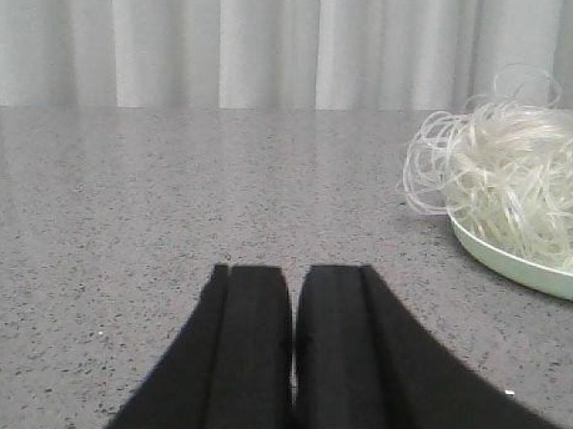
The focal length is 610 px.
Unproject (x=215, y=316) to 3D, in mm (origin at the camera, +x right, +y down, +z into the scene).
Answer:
(-11, 16, 97)

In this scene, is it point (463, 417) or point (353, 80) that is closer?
point (463, 417)

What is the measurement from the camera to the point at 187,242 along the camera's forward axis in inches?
16.10

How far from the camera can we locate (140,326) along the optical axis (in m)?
0.316

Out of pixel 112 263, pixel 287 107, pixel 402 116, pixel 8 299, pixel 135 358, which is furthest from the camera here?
pixel 287 107

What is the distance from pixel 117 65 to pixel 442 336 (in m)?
0.612

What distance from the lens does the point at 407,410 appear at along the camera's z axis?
0.072 m

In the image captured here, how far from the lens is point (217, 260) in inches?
15.19

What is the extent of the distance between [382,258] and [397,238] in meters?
0.034

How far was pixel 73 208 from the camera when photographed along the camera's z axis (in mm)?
466

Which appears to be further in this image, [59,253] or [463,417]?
[59,253]

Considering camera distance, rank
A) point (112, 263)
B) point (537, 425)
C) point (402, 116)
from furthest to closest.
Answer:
point (402, 116), point (112, 263), point (537, 425)

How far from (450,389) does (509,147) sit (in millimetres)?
335

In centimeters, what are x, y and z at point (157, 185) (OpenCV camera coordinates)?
(-10.8, -2.5, 51.7)

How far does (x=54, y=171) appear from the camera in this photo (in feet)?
1.799

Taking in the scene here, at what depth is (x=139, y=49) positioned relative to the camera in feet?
2.545

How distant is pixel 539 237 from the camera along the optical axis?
1.160 feet

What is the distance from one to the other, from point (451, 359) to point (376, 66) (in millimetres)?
754

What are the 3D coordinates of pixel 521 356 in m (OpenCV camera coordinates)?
(0.110, 0.066, 0.292)

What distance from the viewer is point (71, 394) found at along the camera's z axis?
0.880ft

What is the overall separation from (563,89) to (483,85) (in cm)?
10.7

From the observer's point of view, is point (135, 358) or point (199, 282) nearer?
point (135, 358)

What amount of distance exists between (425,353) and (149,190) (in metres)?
0.442
